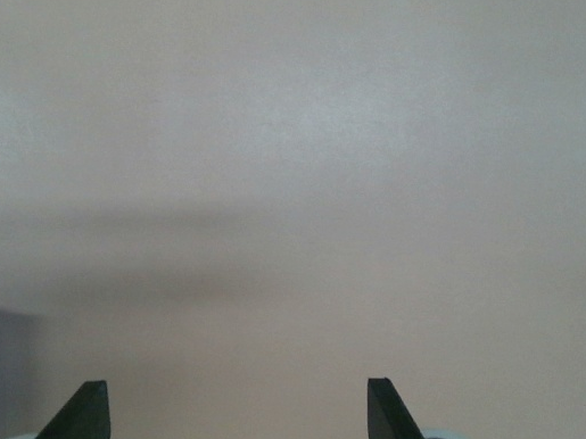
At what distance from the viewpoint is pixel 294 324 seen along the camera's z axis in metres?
0.62

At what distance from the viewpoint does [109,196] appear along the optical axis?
0.58 m

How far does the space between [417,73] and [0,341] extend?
0.68 metres

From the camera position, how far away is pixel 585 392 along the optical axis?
0.66m

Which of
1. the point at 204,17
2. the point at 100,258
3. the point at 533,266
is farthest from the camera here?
the point at 533,266

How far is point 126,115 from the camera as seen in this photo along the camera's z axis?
564 mm

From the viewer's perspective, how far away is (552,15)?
58.2 cm

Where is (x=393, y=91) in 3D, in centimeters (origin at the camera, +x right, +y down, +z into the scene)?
(12.9, -16.6, 58.2)

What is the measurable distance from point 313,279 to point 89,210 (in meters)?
0.32

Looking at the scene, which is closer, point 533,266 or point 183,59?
point 183,59

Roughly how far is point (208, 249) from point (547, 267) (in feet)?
1.55

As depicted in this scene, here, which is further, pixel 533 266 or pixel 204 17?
pixel 533 266

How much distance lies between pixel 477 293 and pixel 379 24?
1.275 ft

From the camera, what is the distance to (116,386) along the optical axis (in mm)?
616

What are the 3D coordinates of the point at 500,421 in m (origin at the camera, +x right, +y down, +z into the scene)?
(0.307, 0.300, 0.662)

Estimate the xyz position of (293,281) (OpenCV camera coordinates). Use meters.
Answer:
(-0.001, 0.086, 0.611)

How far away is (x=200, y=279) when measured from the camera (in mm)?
602

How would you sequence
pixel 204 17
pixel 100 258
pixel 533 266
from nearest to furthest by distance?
pixel 204 17
pixel 100 258
pixel 533 266

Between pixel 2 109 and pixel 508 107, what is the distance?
2.175ft

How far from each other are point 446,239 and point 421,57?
0.800ft

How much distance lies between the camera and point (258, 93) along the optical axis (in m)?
0.57

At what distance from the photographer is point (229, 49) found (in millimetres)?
561

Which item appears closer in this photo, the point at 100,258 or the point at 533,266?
the point at 100,258
